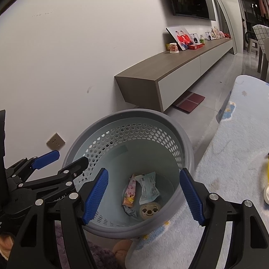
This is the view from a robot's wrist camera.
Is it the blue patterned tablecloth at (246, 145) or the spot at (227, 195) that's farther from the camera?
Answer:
the blue patterned tablecloth at (246, 145)
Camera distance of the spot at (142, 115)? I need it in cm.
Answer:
about 28.5 centimeters
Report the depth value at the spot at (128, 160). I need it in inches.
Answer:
about 15.9 inches
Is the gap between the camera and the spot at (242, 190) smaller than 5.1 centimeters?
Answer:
no
